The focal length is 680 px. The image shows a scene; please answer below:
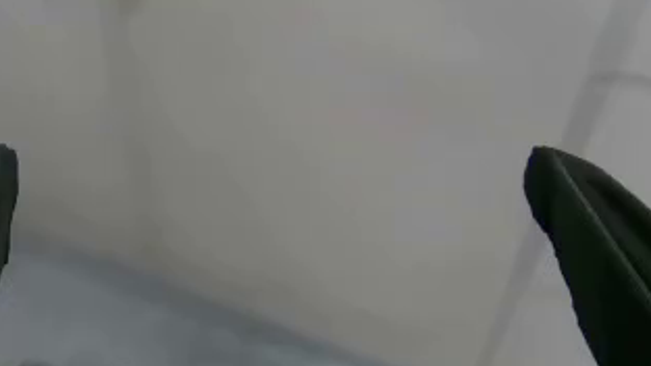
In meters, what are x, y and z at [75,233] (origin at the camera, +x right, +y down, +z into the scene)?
(-0.392, 0.080, 1.022)

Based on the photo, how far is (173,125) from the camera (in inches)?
31.95

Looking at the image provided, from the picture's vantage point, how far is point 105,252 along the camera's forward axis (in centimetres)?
100.4

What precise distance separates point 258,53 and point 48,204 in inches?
20.93

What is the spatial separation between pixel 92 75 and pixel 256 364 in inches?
16.99

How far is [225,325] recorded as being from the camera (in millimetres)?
939

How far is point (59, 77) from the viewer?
2.699 feet

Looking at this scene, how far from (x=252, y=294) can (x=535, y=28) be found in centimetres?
57.5

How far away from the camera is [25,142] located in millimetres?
931

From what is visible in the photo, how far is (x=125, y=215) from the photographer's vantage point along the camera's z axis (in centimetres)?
98.4

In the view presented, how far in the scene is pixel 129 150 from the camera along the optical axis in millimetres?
880

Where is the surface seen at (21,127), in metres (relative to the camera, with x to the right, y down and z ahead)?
(-0.435, -0.079, 0.920)

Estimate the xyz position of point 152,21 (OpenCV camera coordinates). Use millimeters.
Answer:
(-189, -176, 721)

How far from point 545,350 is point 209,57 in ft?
1.633

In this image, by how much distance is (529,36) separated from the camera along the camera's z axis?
0.541 meters

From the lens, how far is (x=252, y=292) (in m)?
0.968

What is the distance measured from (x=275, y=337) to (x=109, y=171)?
32.7 centimetres
